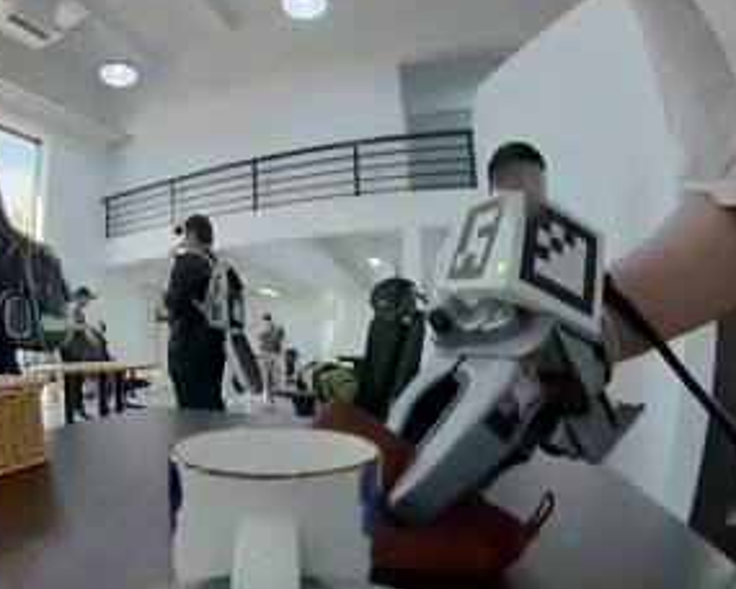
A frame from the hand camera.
Depth to the surface at 287,145, please. Reply in plain English.
Answer:
Roughly 17ft from the viewpoint.
In this picture, how far from the camera is the surface at 285,76? Reply in plain English.
Answer:
I'd estimate 17ft.
Which is closer to where the photo was taken from, the surface at 352,104 or the surface at 324,378? Reply in plain English.
Answer:
the surface at 324,378
whether the surface at 424,205 is farther from the viewer than the surface at 520,430
Answer:
Yes
Distance between the surface at 324,378 and the surface at 520,430 please
Reply in plain English.
Answer:
Straight line: 5ft.
Report the point-to-point distance between the surface at 285,76 and the surface at 417,561. Reply in plain English.
Answer:
Just about 20ft.
Are the camera and the surface at 417,561 separated by more than 0.3ft?
Answer:
Yes
